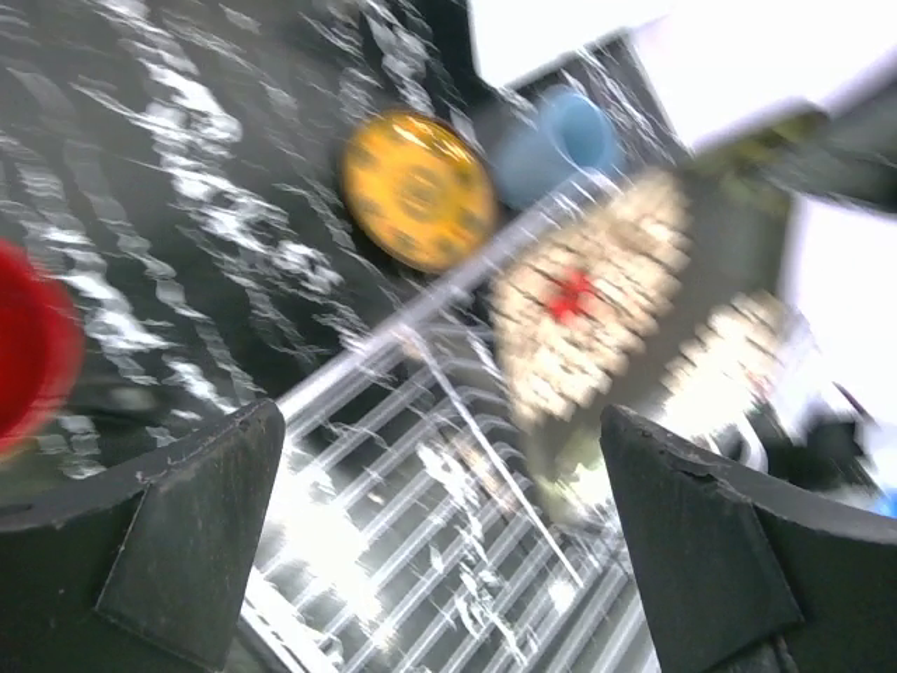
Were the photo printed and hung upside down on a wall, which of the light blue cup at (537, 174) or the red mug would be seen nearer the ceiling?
The red mug
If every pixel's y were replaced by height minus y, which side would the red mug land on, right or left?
Left
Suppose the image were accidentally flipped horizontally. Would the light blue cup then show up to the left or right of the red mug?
Left
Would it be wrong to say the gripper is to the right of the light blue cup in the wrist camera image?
Yes
